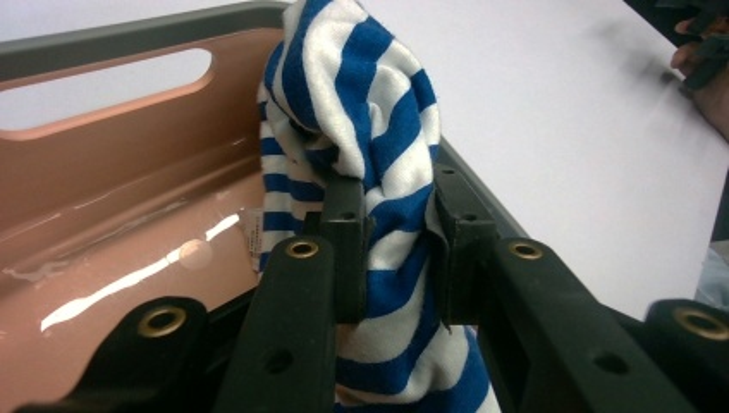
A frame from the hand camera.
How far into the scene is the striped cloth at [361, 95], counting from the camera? 10.5 cm
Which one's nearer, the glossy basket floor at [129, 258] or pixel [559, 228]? The glossy basket floor at [129, 258]
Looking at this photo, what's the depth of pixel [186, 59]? 24.4 cm
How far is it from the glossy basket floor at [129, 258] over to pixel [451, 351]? 15.8 cm
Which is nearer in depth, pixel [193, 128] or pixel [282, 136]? Pixel [282, 136]
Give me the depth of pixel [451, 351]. 10.0 cm
